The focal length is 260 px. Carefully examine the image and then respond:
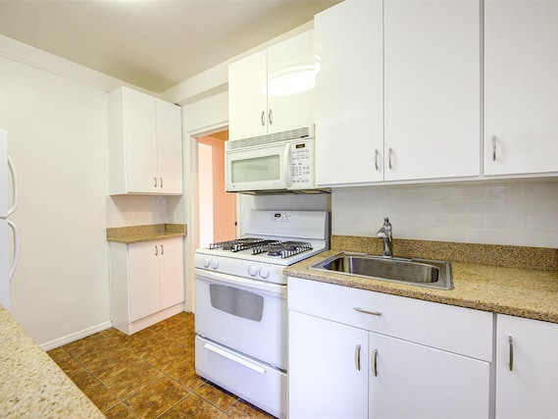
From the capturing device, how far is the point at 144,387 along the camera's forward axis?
1.74 meters

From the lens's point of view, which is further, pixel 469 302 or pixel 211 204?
pixel 211 204

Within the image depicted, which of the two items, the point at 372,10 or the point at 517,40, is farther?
the point at 372,10

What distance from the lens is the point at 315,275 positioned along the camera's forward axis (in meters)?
1.25

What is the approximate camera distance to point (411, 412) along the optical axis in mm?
1068

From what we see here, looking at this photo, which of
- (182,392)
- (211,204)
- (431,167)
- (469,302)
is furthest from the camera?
(211,204)

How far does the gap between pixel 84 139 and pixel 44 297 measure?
1.44 meters

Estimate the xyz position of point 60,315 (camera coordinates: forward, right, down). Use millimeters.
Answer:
(2277, -1947, 942)

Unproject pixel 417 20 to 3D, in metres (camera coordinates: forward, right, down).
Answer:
(1.25, 0.66, -0.90)

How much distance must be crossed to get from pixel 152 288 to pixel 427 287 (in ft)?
8.14

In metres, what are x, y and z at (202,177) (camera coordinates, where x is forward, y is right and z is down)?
(3.59, -1.07, -0.45)

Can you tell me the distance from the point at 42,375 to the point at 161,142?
8.40 feet

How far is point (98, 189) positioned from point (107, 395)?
5.81 feet

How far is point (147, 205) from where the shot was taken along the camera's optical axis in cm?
294

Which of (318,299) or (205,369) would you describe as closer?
(318,299)

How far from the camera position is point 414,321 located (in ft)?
3.41

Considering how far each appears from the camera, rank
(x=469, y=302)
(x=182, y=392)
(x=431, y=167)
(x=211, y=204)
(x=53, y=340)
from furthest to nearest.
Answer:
(x=211, y=204) → (x=53, y=340) → (x=182, y=392) → (x=431, y=167) → (x=469, y=302)

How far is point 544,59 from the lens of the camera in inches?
40.6

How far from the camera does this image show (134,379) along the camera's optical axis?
182 centimetres

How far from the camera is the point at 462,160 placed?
1186mm

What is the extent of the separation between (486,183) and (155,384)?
2.39 meters

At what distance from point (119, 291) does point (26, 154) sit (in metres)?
1.41

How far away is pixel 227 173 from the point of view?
1.97 meters
